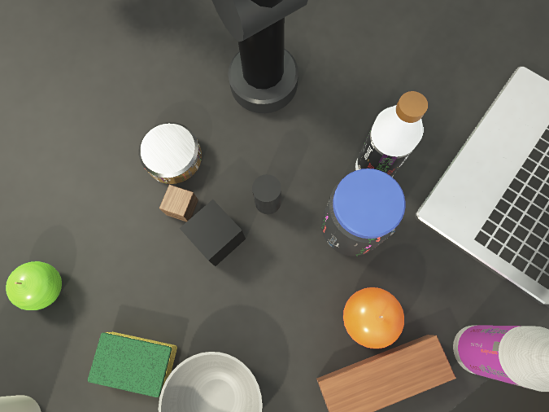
### Estimate depth: the bottle located at x=524, y=357.
379 mm

### I'd like the distance from the camera to the point at x=416, y=206.
574 mm

### Give me the direct distance from the bottle located at x=524, y=357 to the point at x=186, y=18.
661 mm

